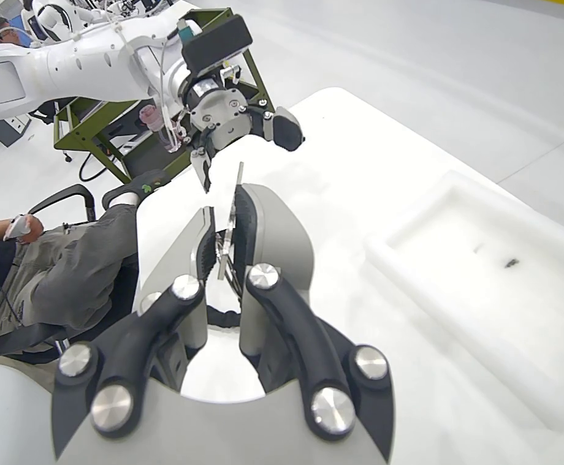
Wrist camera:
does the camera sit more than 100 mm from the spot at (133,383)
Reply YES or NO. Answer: NO
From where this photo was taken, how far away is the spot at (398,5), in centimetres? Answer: 194.3 cm
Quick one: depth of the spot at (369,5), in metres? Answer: 2.081 m
